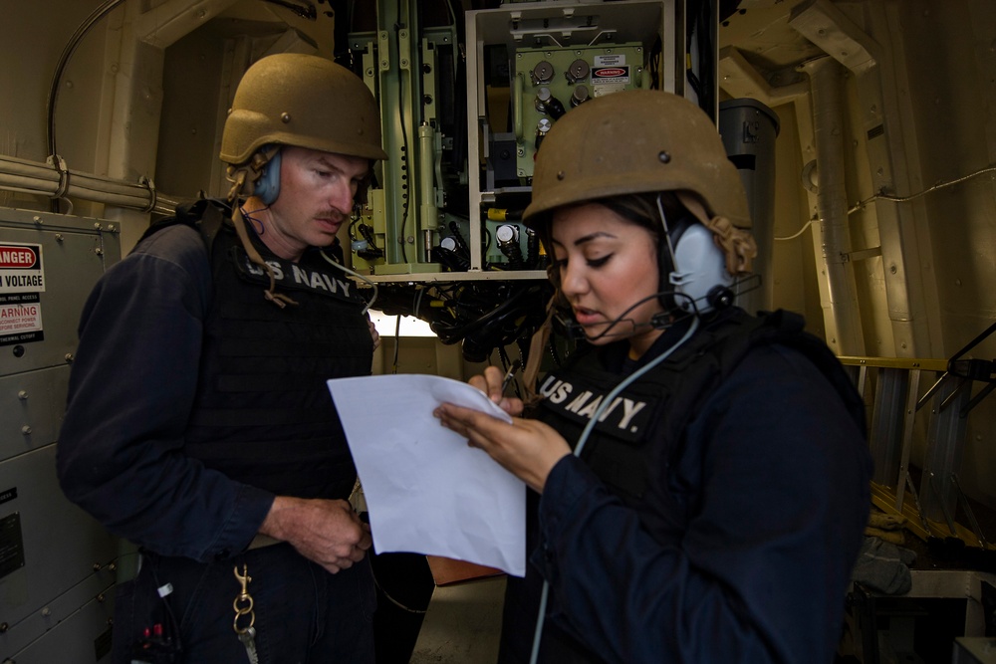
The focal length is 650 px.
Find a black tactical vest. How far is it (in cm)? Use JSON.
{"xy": [668, 410], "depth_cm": 76.1}
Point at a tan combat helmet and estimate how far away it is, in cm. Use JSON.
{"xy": [296, 122], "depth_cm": 115.7}
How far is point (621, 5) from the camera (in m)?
1.651
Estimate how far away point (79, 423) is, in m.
0.921
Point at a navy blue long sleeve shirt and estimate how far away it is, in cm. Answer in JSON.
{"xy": [149, 407], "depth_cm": 93.1}
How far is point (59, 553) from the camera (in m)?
1.412
